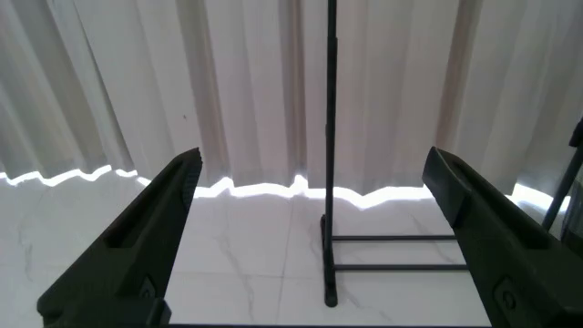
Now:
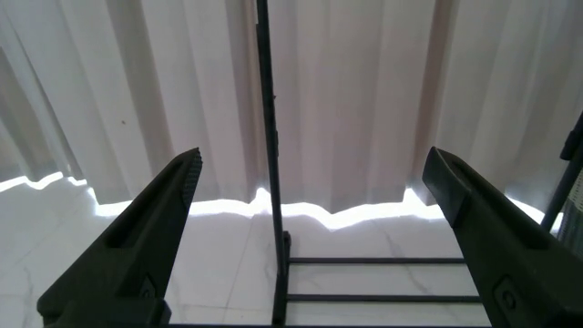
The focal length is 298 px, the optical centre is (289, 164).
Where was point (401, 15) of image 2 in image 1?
[430, 25]
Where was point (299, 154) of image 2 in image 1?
[334, 146]
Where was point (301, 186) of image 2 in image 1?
[335, 173]
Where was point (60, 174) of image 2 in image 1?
[109, 167]
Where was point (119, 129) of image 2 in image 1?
[177, 124]
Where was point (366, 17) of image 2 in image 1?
[401, 27]
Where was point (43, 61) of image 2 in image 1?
[116, 65]
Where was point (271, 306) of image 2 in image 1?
[321, 275]
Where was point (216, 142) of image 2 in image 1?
[261, 136]
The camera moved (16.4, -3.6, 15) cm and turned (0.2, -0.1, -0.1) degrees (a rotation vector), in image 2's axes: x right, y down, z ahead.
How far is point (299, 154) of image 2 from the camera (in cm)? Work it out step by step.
Same point in image 1: (334, 146)
Lens distortion: small
Without the rotation = (334, 146) rotated by (-0.2, 0.1, 0.1) degrees = (335, 147)
Shift in x = 335 - 299 = 36 px
Pixels from centre = 335 - 289 = 46 px
Depth = (focal length × move right - pixels from centre × move ahead) / shift = (298 × 16.4 - 46 × 15) / 36 = (4887.2 - 690) / 36 = 4197.2 / 36 = 116.6 cm
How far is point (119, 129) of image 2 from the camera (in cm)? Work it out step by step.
Same point in image 1: (177, 124)
Lens distortion: small
Without the rotation = (177, 124) rotated by (-0.2, 0.1, 0.1) degrees = (178, 125)
Shift in x = 178 - 119 = 59 px
Pixels from centre = 178 - 289 = -111 px
Depth = (focal length × move right - pixels from centre × move ahead) / shift = (298 × 16.4 - (-111) × 15) / 59 = (4887.2 - (-1665)) / 59 = 6552.2 / 59 = 111.1 cm
